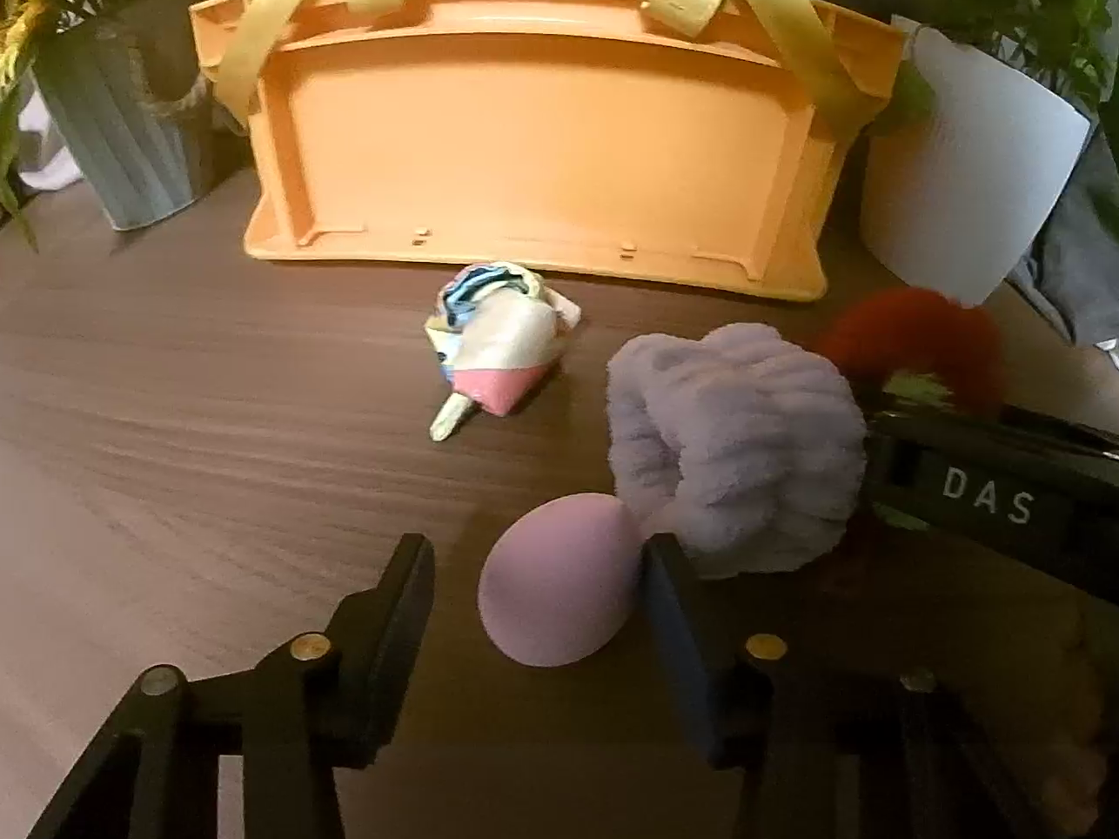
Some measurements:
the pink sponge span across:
0.036 m.
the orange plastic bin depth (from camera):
0.186 m.
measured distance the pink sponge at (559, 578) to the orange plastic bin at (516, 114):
0.169 m.
